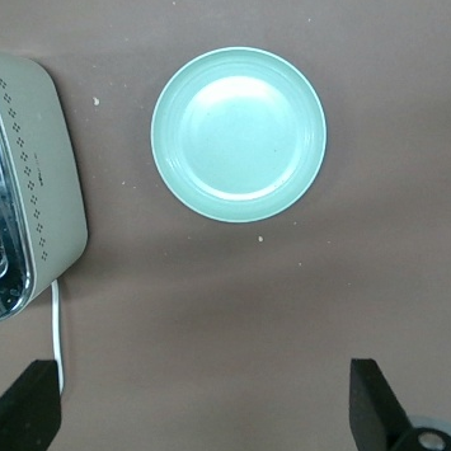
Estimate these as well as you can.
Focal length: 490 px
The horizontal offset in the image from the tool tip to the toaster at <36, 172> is 18 cm to the left.
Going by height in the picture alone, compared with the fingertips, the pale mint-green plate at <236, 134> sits higher.
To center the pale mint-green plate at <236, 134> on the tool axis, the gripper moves 1 cm to the right and 8 cm up.
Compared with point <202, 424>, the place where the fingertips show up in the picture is higher.
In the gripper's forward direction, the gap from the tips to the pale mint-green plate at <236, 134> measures 42 cm.
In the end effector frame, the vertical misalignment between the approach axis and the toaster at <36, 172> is 5 cm up.
